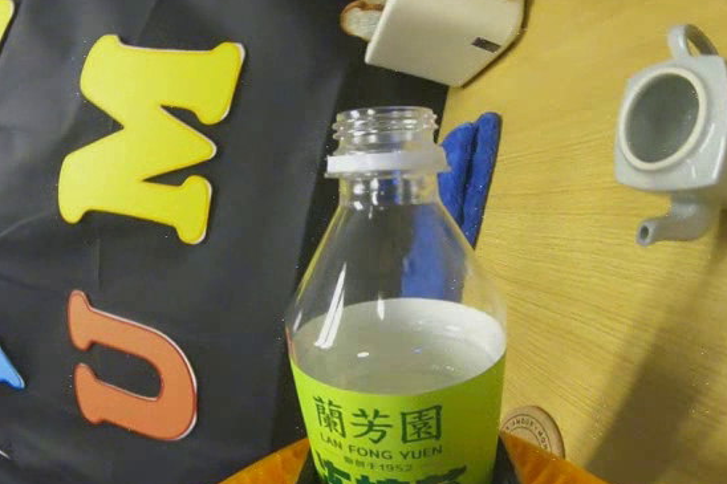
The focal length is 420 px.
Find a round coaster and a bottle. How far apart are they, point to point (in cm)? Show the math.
Round coaster: pixel (527, 422), depth ≈ 25.2 cm
Bottle: pixel (397, 313), depth ≈ 8.7 cm
Gap across the image ≈ 13.4 cm
Depth gap = 25.2 - 8.7 = 16.5 cm
Distance = √(gap across the image² + depth gap²) = √(13.4² + 16.5²) = 21.3 cm
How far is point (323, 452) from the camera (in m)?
0.096
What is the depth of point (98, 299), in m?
0.585
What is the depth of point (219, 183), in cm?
56.3
